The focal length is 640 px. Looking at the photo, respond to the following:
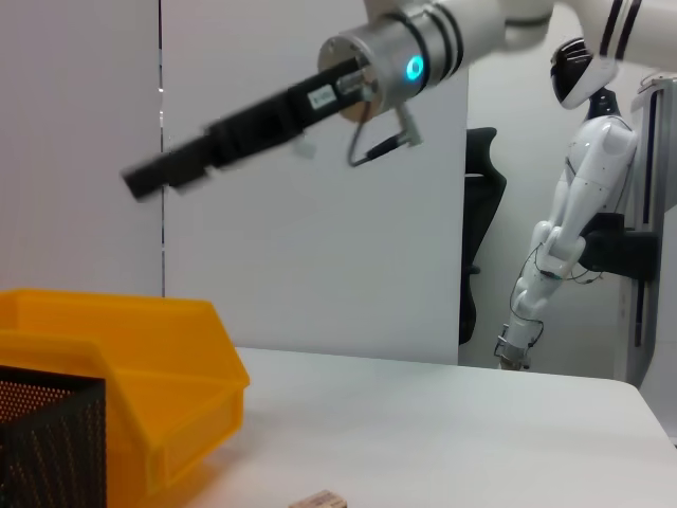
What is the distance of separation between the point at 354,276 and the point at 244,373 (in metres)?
0.337

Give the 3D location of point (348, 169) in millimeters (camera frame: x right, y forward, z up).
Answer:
(20, 803, 109)

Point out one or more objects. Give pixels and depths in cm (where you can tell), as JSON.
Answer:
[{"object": "eraser", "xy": [318, 500]}, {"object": "yellow trash can", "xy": [139, 361], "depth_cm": 51.9}, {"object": "pen holder", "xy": [42, 446], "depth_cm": 29.7}]

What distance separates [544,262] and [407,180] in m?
1.073

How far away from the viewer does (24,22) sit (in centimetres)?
61.8

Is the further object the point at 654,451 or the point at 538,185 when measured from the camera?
the point at 538,185

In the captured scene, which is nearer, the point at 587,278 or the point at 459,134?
the point at 459,134

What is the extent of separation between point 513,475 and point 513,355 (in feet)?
4.594

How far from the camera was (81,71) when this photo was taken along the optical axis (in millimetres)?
700

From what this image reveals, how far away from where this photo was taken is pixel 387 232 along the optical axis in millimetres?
801

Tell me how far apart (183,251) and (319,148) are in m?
0.231

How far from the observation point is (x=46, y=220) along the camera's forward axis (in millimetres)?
661

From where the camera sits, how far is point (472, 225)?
85.64 inches

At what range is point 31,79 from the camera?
630 millimetres

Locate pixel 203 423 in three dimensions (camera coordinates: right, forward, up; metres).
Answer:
(-0.086, 0.435, -0.112)

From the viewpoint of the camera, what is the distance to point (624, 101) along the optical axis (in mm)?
2181

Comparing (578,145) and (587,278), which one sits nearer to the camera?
(578,145)

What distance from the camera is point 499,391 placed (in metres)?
0.683
